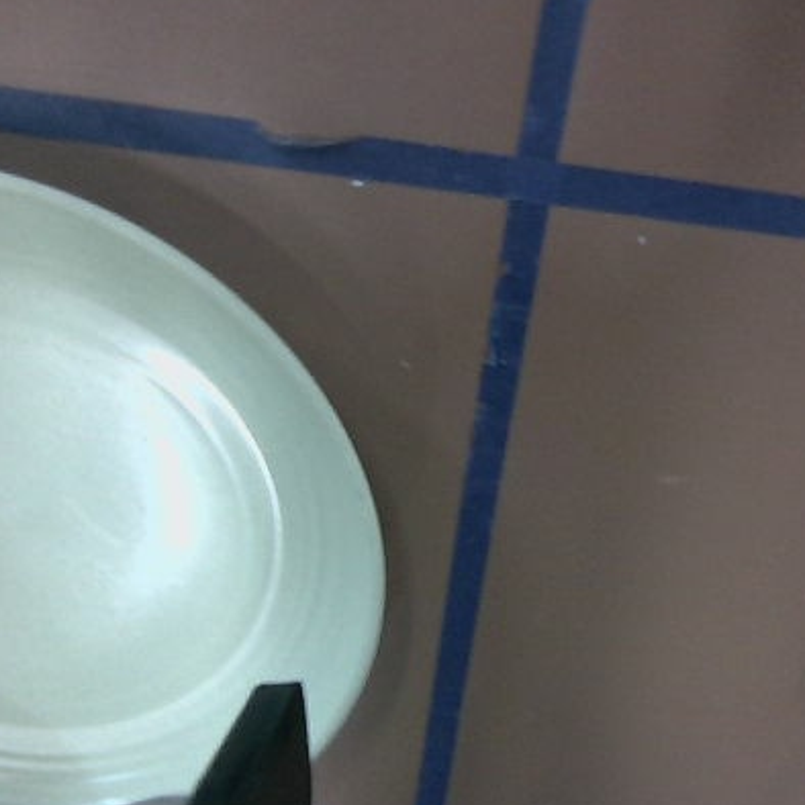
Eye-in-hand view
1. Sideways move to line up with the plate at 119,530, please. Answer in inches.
left: 4.7 inches
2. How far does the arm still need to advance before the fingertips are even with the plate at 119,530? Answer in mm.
~89 millimetres
